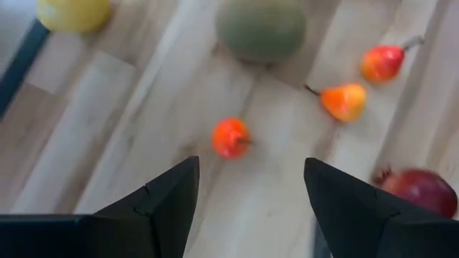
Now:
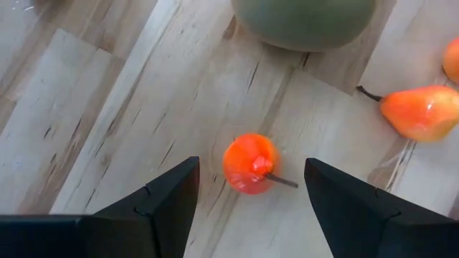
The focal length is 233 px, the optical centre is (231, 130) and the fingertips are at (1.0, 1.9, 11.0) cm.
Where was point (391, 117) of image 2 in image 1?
[327, 106]
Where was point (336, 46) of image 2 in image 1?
[285, 57]
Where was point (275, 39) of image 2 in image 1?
[243, 56]
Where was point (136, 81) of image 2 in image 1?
[152, 85]
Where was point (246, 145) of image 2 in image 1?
[227, 124]
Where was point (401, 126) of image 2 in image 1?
[334, 112]
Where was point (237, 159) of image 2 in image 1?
[221, 134]
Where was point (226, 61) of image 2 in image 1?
[213, 71]
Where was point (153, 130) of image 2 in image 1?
[164, 118]
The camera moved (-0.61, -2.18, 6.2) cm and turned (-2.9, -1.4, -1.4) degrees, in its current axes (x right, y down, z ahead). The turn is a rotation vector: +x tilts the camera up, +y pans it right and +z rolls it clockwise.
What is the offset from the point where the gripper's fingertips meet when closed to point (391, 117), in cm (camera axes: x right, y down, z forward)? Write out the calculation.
In image 1: (327, 106)
Lens distortion: small
With the camera's turn undone = (327, 106) rotated by (2.9, 1.4, 1.4) degrees = (335, 96)
Disparity in x = 335 - 391 = -56 px
Pixels from centre = 335 - 231 = 104 px
Depth = (focal length * move right - pixels from centre * move ahead) / disparity = (233 * (-0.61) - 104 * 6.2) / (-56) = (-142.13 - 644.8) / (-56) = -786.93 / (-56) = 14.1 cm
Right of the camera = (x - centre x) * depth / focal length = (391 - 231) * 14.1 / 233 = 9.7 cm
Down from the camera = (y - centre y) * depth / focal length = (117 - 130) * 14.1 / 233 = -0.8 cm
Offset = (right, down, depth) - fingertips = (9.7, -0.8, 14.1) - (1.0, 1.9, 11.0) = (8.7, -2.7, 3.1) cm
Would the fingertips close on that exact spot? no
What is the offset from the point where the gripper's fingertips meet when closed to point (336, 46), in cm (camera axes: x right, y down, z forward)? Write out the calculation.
In image 1: (285, 57)
Lens distortion: small
With the camera's turn undone = (285, 57) rotated by (2.9, 1.4, 1.4) degrees = (294, 45)
Disparity in x = 294 - 336 = -42 px
Pixels from centre = 294 - 231 = 63 px
Depth = (focal length * move right - pixels from centre * move ahead) / disparity = (233 * (-0.61) - 63 * 6.2) / (-42) = (-142.13 - 390.6) / (-42) = -532.73 / (-42) = 12.7 cm
Right of the camera = (x - centre x) * depth / focal length = (336 - 231) * 12.7 / 233 = 5.7 cm
Down from the camera = (y - centre y) * depth / focal length = (46 - 130) * 12.7 / 233 = -4.6 cm
Offset = (right, down, depth) - fingertips = (5.7, -4.6, 12.7) - (1.0, 1.9, 11.0) = (4.7, -6.5, 1.7) cm
Would the fingertips close on that exact spot? no
